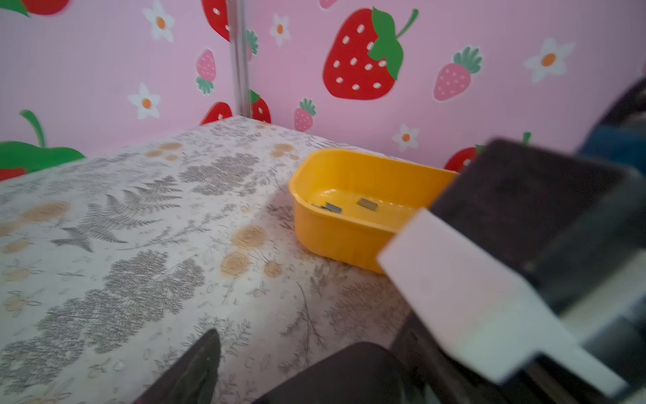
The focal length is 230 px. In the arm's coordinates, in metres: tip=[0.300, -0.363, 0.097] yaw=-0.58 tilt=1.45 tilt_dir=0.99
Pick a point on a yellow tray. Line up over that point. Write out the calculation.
Yellow tray: pixel (339, 175)
Where the gripper would land: (310, 360)
Gap right in the image ~ 0.045 m
Gap up in the image ~ 0.264 m
Image right, in the arm's axes = (cos(yaw), sin(yaw)) = (cos(-0.58), sin(-0.58)) = (0.836, -0.548)
Image up, in the arm's axes = (-sin(yaw), cos(yaw)) = (0.548, 0.836)
Move = gap right * image right + gap up * image up = 0.045 * (0.836, -0.548) + 0.264 * (0.548, 0.836) = (0.182, 0.196) m
Target = tip + move = (0.300, -0.363) + (0.182, 0.196) = (0.482, -0.167) m
Distance to move = sqrt(0.182**2 + 0.196**2) = 0.267 m
Lined up before the move (within 0.02 m)? 0.267 >= 0.02, so no
